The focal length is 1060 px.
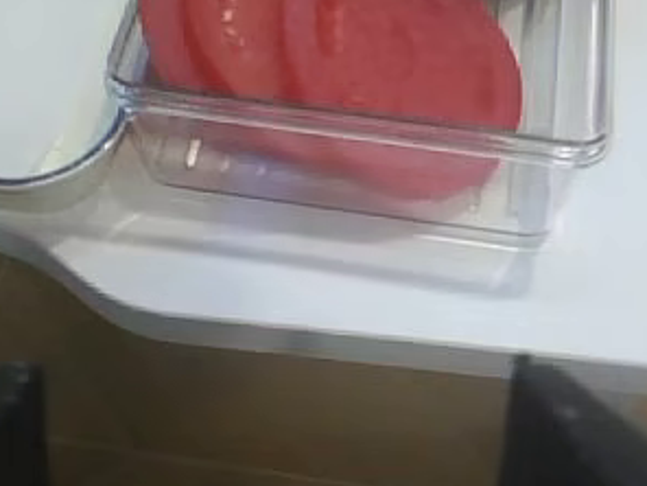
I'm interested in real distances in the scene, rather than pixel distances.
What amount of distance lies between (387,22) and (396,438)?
900 mm

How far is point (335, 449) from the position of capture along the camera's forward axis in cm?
115.9

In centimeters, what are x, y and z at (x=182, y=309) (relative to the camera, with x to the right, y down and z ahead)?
(-4.0, 1.9, 29.8)

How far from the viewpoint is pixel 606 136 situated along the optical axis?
274 mm

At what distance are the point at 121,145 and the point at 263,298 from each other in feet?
0.225

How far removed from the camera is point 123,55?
288mm

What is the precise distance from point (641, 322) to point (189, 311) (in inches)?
4.94

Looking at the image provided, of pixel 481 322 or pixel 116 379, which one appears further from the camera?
pixel 116 379

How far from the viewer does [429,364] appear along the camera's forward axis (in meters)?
0.302

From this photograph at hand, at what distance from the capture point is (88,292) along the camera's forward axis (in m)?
0.304

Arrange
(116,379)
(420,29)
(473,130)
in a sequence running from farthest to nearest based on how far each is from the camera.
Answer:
(116,379) → (420,29) → (473,130)

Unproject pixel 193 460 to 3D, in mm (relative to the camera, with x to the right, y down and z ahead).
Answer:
(-140, 234, 1146)

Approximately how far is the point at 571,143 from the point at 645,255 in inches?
2.31

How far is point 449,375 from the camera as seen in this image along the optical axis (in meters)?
0.306

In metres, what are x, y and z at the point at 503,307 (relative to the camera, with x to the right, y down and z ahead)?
(0.050, 0.018, 0.302)

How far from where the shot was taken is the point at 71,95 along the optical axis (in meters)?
0.335

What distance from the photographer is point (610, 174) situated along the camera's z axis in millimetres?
327

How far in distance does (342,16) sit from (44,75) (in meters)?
0.102

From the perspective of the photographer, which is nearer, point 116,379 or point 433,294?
point 433,294

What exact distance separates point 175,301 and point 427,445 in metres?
0.899

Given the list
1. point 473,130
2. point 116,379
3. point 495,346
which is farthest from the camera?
point 116,379

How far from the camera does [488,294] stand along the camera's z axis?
30.4cm
